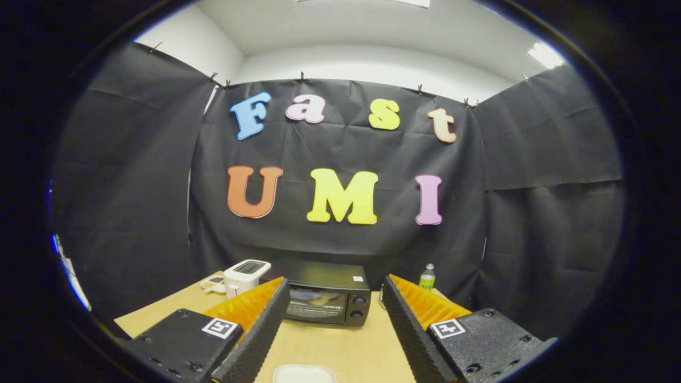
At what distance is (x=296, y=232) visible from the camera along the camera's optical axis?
911 millimetres

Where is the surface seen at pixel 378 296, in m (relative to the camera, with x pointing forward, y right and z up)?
(0.728, 0.169, -0.529)

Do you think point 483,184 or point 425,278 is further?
point 483,184

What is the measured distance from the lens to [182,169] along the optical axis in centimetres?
79.8

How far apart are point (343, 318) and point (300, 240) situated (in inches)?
20.05

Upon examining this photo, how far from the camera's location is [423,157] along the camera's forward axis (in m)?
1.020

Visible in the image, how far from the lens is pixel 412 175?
3.301 ft

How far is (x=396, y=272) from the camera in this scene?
2.925ft

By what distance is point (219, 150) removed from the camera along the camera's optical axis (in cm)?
95.8

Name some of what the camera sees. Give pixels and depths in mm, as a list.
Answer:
- toaster oven [326, 293]: 468 mm

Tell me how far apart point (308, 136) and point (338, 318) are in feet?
3.257

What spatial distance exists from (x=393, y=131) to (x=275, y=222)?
867 mm

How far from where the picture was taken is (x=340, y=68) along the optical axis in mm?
1150

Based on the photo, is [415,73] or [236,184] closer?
[236,184]

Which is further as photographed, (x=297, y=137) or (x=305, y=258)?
(x=297, y=137)

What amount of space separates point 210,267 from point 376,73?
1.826 m

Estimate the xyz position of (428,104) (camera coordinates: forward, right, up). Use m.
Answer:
(1.086, 0.592, 0.685)

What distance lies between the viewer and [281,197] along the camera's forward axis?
95.0 cm
